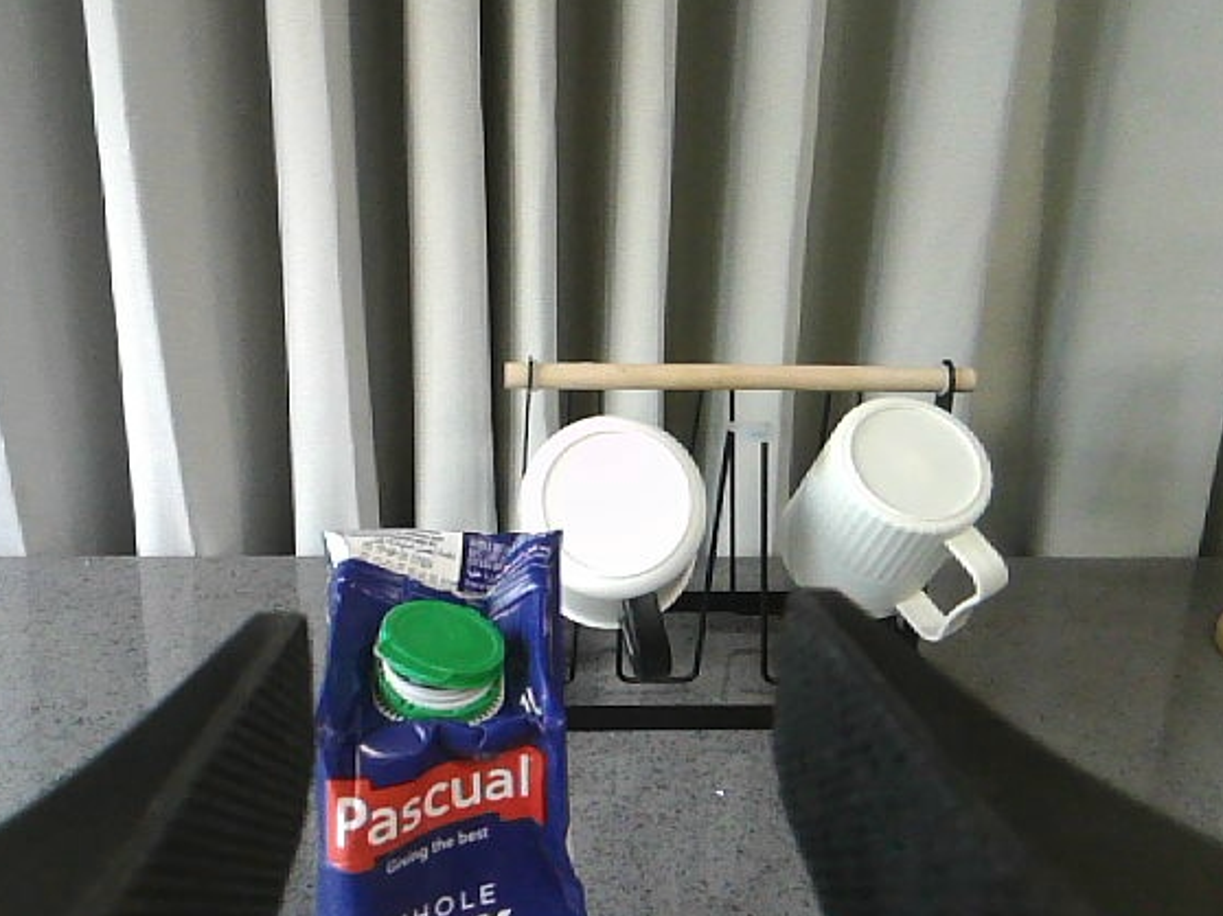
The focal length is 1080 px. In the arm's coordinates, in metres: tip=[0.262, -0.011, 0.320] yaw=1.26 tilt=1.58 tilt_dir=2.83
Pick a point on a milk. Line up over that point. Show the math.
Milk: pixel (443, 763)
Going straight down, the gripper lands: below the picture
Offset right in the picture ~ -0.022 m
Offset up in the picture ~ 0.103 m
Picture right, in the arm's axes = (cos(yaw), sin(yaw)) = (cos(1.26), sin(1.26)) = (0.306, 0.952)
Picture up, in the arm's axes = (-sin(yaw), cos(yaw)) = (-0.952, 0.306)
Move = offset right * picture right + offset up * picture up = -0.022 * (0.306, 0.952) + 0.103 * (-0.952, 0.306) = (-0.105, 0.011) m
New position = tip + move = (0.262, -0.011) + (-0.105, 0.011) = (0.157, 0.000) m
Distance to move = sqrt((-0.105)**2 + 0.011**2) = 0.106 m
Lined up before moving (within 0.02 m)? 0.106 >= 0.02, so no
